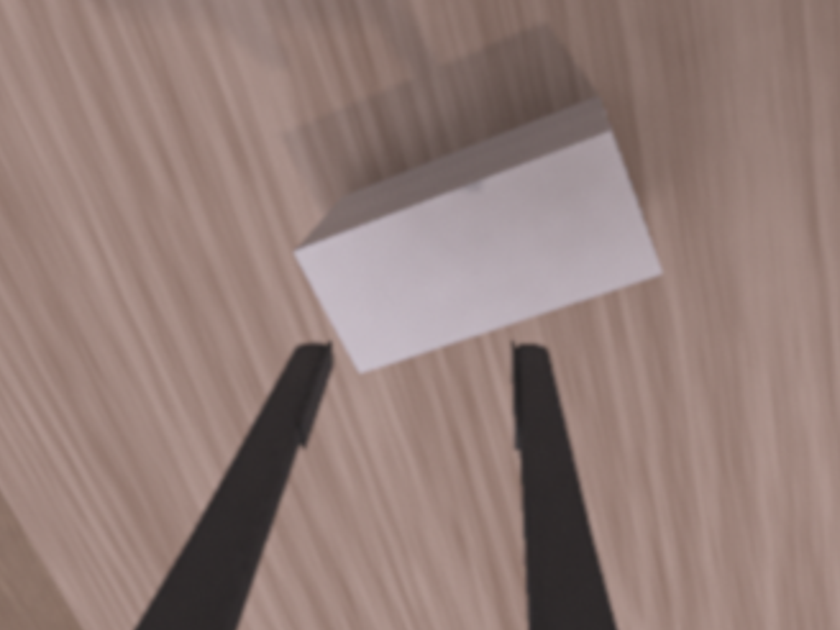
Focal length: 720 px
- gap fingertips the block: 4.7cm.
- TCP lateral offset to the surface at (836, 331): Right by 12.1cm.
- the surface at (836, 331) forward separation from the fingertips along the gripper's pointing direction: 7.8cm.
